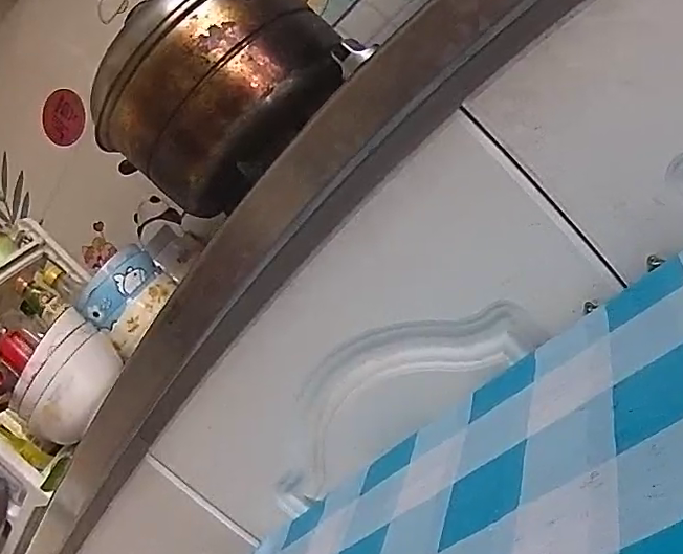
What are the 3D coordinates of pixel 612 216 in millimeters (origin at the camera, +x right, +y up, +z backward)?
(165, 43, -380)

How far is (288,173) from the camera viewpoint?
40.5 cm

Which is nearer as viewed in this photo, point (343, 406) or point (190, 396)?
point (343, 406)

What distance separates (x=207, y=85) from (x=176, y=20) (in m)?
0.08

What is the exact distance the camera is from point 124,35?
604 millimetres

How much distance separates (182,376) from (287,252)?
146mm

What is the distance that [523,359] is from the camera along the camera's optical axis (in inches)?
16.44

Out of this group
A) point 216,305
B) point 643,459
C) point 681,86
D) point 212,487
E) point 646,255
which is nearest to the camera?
point 643,459

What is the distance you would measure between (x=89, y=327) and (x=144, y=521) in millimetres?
211

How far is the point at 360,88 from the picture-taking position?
0.37 meters

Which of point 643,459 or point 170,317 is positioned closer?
point 643,459

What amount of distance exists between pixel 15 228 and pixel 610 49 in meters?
0.99

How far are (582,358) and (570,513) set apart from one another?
12.4cm

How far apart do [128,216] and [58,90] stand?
0.919ft

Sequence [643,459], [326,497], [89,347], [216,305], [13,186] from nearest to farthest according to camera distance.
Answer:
1. [643,459]
2. [216,305]
3. [326,497]
4. [89,347]
5. [13,186]

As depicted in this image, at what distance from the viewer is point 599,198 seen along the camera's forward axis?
37.9cm

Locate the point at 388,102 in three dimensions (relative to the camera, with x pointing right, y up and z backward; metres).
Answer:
(0.023, 0.103, -0.371)

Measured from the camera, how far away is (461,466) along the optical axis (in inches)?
14.44

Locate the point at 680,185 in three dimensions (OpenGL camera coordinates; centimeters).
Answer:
(20.2, 6.6, -35.8)

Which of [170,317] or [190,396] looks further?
[190,396]

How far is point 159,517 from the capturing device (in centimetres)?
61.3

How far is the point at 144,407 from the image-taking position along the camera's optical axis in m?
0.53

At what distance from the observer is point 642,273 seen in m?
0.39
